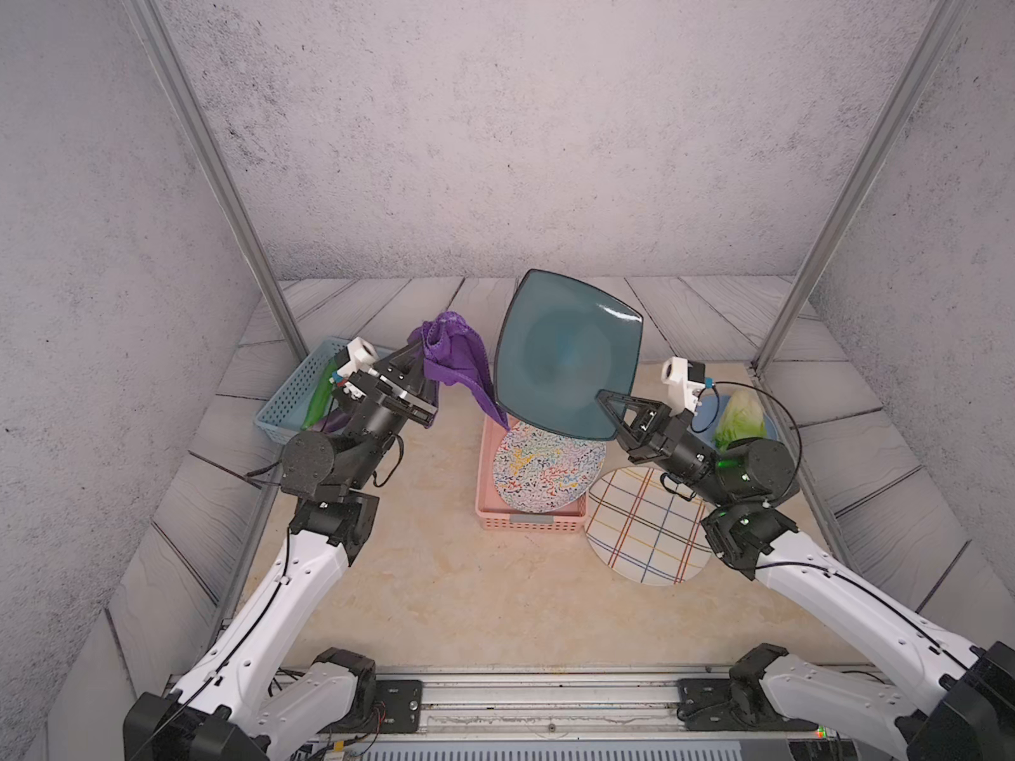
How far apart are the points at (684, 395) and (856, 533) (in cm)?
64.2
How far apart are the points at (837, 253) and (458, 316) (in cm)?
88.8
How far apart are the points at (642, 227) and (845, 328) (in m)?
0.459
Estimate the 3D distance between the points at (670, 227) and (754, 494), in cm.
66.0
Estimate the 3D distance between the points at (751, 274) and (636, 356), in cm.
64.4
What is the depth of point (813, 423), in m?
1.077
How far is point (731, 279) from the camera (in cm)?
108.8
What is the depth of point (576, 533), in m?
0.929
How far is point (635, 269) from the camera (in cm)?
106.4
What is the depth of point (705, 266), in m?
1.061
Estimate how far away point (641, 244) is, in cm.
102.4
